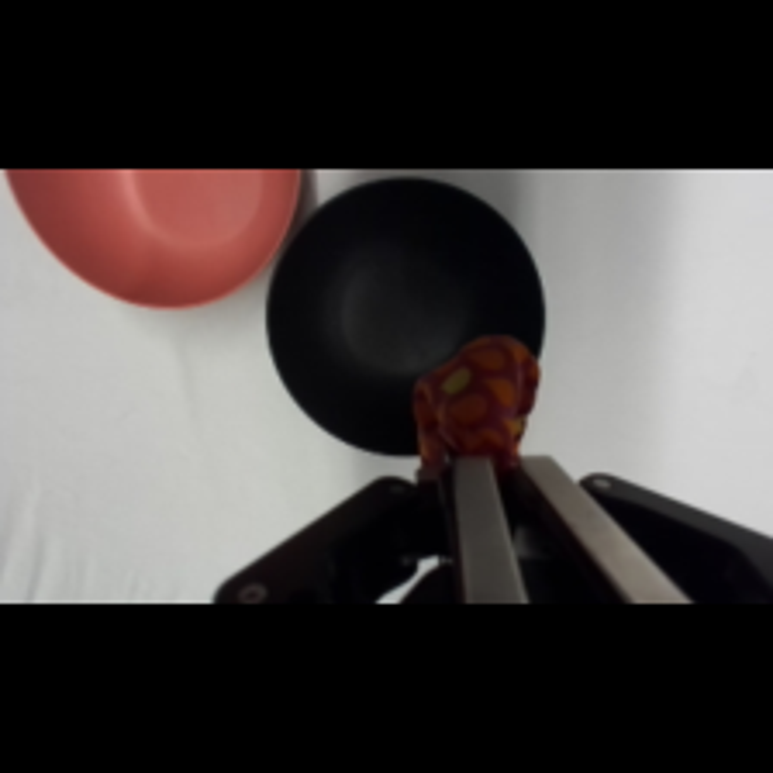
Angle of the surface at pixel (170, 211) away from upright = 89 deg
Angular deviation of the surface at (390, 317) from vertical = 89 deg
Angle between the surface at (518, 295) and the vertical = 26 deg
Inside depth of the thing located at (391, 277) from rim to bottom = 2.2 inches
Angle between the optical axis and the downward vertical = 15 deg
